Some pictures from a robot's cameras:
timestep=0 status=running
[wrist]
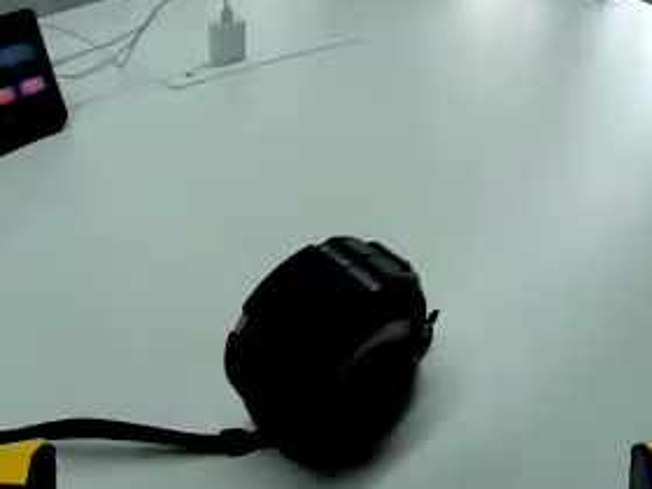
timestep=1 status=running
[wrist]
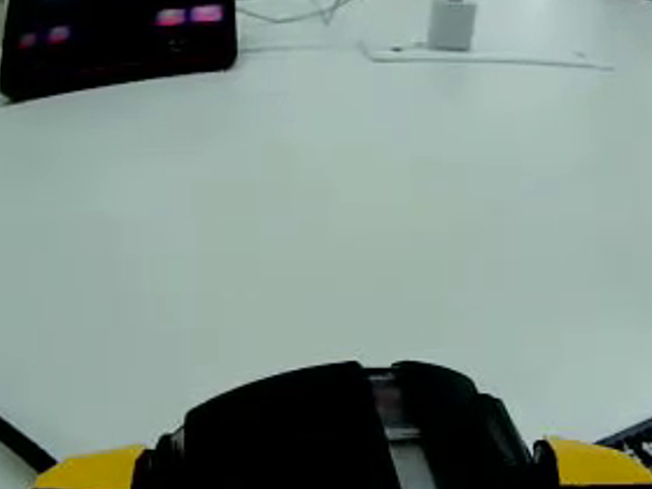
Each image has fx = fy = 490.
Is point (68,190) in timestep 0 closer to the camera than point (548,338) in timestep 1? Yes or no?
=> no
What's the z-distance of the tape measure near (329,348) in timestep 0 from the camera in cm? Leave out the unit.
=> 17
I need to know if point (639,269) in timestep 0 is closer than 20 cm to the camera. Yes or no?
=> no
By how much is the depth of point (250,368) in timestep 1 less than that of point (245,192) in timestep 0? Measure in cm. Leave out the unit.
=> 18
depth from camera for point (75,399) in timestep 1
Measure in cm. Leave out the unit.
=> 17
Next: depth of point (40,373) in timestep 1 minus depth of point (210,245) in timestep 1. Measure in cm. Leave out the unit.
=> -6
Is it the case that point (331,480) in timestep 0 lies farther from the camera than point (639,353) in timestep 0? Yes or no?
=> no
